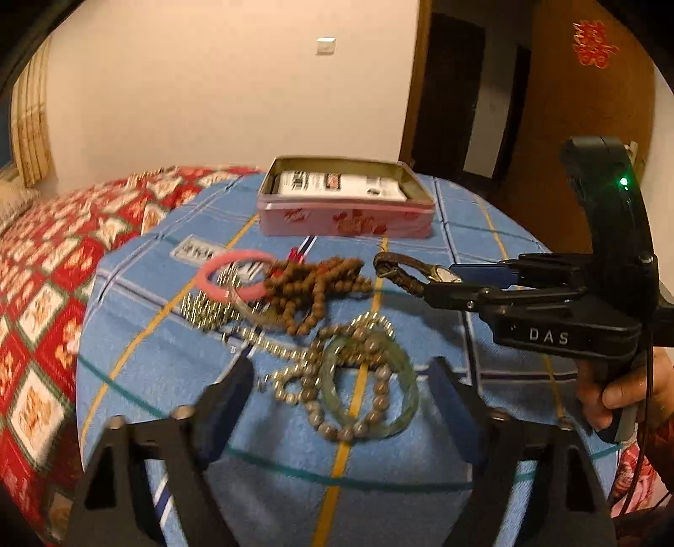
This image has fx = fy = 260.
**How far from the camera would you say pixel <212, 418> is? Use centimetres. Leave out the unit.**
6.9

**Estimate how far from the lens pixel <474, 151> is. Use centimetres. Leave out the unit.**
247.5

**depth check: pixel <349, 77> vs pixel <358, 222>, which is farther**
pixel <349, 77>

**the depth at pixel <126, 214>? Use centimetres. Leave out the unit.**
30.3

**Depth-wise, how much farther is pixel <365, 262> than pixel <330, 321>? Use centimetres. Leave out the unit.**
5.7

